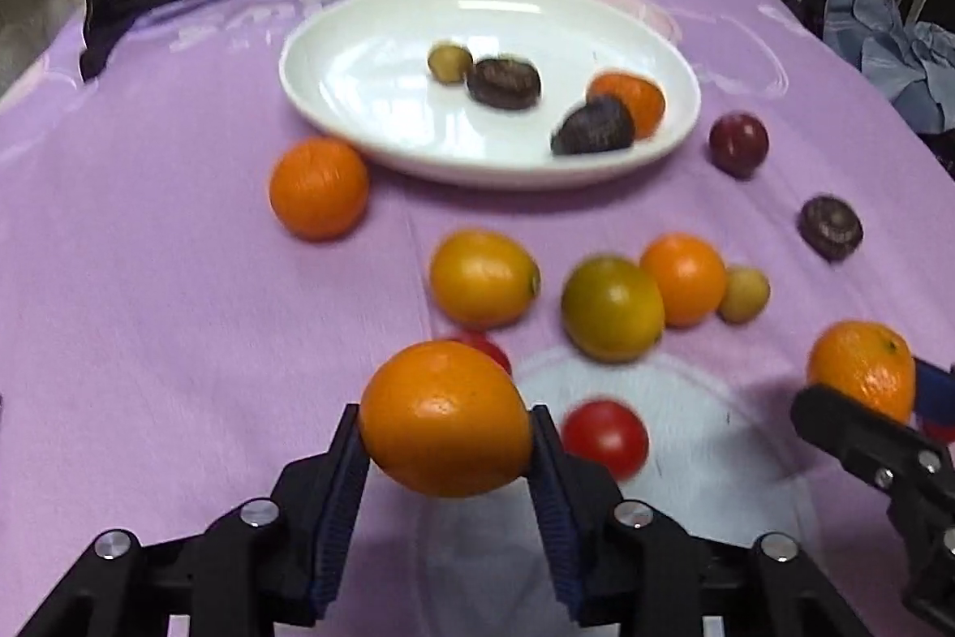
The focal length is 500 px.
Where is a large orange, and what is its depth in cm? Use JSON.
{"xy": [445, 420], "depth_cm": 9.9}
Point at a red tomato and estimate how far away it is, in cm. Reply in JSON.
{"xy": [603, 431], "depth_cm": 14.8}
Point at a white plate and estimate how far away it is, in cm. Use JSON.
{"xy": [354, 72], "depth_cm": 29.7}
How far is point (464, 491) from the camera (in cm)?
10.4
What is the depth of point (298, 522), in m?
0.078
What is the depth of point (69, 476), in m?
0.151
